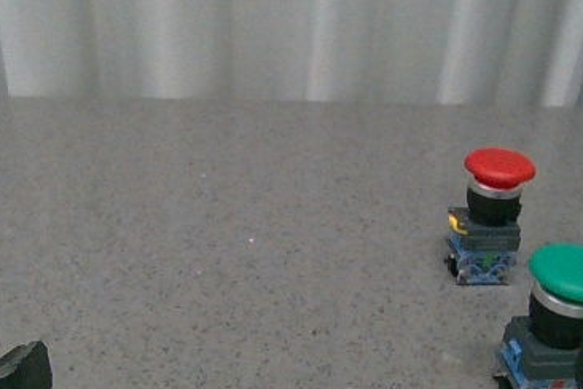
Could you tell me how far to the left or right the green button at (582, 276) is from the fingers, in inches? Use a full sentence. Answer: The TCP must translate sideways to align with the green button at (582, 276), by 5.3 in to the right.
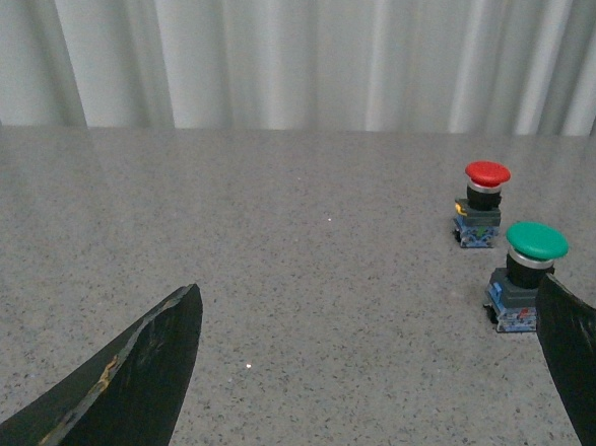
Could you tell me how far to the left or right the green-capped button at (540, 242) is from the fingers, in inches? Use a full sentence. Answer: The TCP must translate sideways to align with the green-capped button at (540, 242), by 5.3 in to the right.
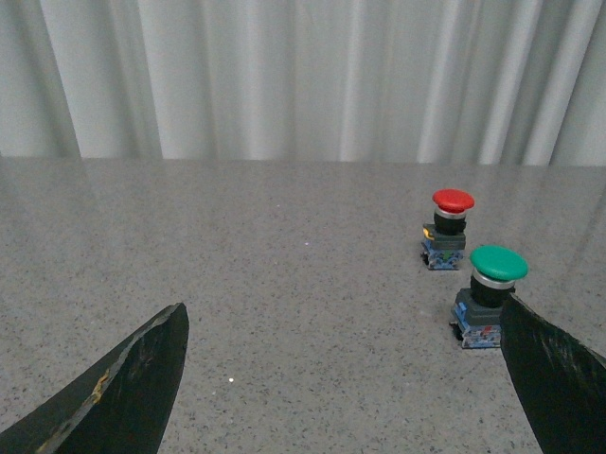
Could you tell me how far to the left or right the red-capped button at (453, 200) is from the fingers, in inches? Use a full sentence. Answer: The TCP must translate sideways to align with the red-capped button at (453, 200), by 5.3 in to the right.
